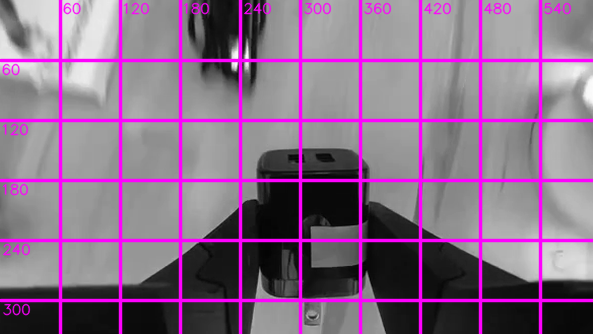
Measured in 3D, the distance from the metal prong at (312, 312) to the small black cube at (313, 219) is 3.5 cm.
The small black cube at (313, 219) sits 9.2 cm from the camera.
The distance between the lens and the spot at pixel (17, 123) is 16.6 cm.
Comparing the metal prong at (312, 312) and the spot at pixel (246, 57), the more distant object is the spot at pixel (246, 57).
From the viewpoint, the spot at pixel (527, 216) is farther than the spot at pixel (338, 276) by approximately 11.5 cm.
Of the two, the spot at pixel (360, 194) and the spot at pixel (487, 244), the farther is the spot at pixel (487, 244).
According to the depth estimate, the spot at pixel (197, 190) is 17.8 cm from the camera.
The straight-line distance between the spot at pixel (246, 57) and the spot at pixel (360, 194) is 12.1 cm.
